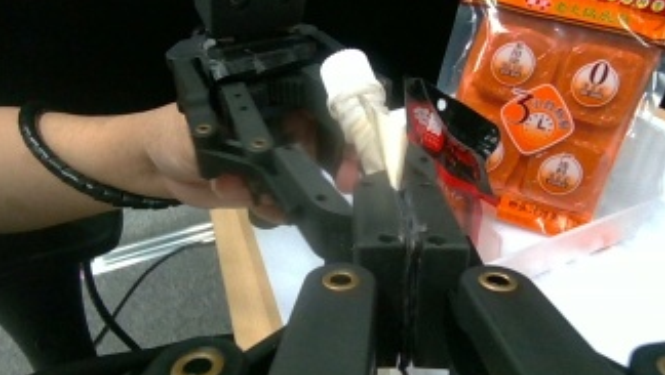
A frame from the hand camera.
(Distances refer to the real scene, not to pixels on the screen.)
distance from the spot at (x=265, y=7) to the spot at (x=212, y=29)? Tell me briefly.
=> It's about 2.6 cm.
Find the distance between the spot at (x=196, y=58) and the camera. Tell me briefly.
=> That's 19.9 cm.
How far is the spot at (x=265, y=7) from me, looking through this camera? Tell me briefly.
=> I'd estimate 19.9 cm.
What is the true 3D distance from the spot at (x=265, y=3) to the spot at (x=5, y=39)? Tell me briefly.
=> Best guess: 54.3 cm.
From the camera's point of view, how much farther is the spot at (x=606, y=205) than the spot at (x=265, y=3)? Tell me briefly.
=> Approximately 20.2 cm.
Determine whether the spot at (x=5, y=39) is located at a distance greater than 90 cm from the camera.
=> No
